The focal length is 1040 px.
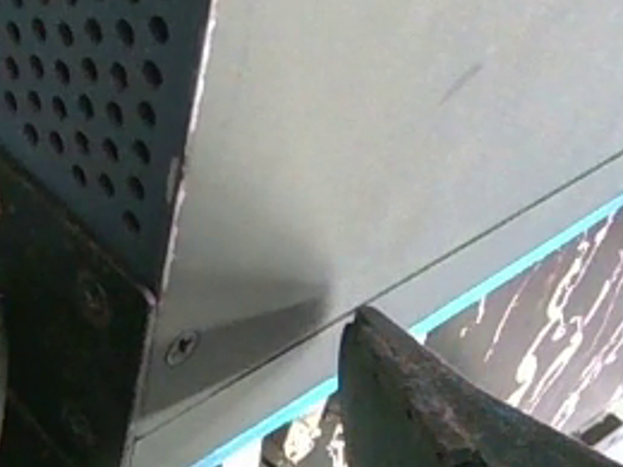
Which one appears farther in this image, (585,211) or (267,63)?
(585,211)

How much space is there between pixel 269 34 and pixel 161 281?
0.031 metres

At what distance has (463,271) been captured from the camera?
0.604ft

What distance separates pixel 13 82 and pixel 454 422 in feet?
0.217

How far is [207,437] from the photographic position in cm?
14.7

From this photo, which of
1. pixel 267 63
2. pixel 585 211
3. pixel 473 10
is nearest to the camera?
pixel 267 63

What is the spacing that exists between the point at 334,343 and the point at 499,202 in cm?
4.0

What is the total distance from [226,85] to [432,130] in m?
0.047

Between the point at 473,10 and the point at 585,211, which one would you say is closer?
the point at 473,10

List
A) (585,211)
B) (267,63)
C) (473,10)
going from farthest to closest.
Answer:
(585,211)
(473,10)
(267,63)

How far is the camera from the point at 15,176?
5.08 inches

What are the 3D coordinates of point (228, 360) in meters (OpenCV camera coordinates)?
(-0.011, 0.017, 0.138)

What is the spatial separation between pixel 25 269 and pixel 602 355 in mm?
466

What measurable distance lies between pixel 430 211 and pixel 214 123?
0.197 ft

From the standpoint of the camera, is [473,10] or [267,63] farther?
[473,10]

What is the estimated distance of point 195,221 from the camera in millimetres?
113

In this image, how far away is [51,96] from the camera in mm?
118

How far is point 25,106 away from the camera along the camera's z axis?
12.3 cm

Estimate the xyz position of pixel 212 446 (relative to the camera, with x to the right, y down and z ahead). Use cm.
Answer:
(-1.5, 3.1, 15.1)

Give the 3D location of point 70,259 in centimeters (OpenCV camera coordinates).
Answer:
(-3.0, 0.3, 12.6)

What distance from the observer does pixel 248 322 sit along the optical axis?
0.136 meters

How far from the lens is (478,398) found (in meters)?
0.106

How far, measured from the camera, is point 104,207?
0.388 ft
